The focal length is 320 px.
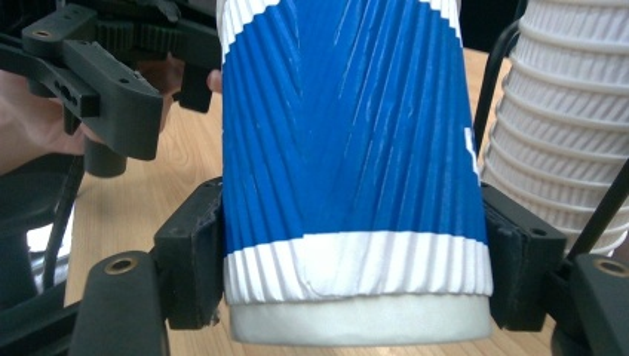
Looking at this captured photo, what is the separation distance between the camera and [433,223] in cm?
6.1

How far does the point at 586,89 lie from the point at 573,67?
10 millimetres

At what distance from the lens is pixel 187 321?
0.068m

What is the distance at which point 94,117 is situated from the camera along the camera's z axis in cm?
9.9

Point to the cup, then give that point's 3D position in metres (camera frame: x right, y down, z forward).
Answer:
(349, 149), at (0.007, -0.005, 0.061)

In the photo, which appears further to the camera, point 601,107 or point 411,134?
point 601,107

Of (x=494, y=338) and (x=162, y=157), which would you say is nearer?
(x=494, y=338)

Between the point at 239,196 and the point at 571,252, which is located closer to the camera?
the point at 239,196

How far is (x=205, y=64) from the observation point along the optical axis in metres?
0.174

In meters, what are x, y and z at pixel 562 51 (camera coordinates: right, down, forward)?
(0.102, -0.052, 0.131)

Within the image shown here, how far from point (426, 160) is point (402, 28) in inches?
1.05

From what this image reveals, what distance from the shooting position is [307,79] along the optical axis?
0.204 ft

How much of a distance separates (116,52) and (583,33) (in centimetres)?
19.6

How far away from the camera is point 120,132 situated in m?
0.097

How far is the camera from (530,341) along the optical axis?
16.3 centimetres

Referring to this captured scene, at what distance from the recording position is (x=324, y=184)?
0.198 feet

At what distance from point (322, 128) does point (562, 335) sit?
63 millimetres

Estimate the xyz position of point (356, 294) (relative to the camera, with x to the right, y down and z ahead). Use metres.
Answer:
(0.008, 0.020, 0.056)
